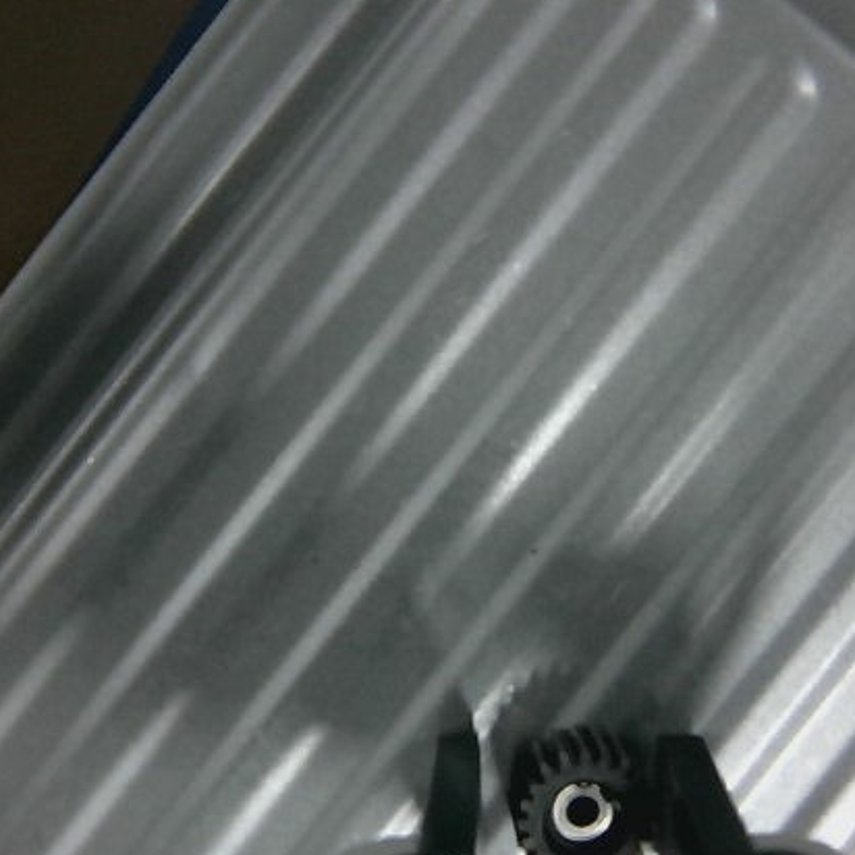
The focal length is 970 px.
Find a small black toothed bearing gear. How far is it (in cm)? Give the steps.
Position in the image: (573, 787)
Edges: (513, 812), (636, 795)
Span in the image = √((636 - 513)² + (812 - 795)²) = 124 px
True span ≈ 1.9 cm
Depth = focal length · true span / span in the image = 970 · 1.9 / 124 = 14.9 cm
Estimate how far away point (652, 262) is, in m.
0.152
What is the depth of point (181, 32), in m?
0.150
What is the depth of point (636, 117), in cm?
15.1
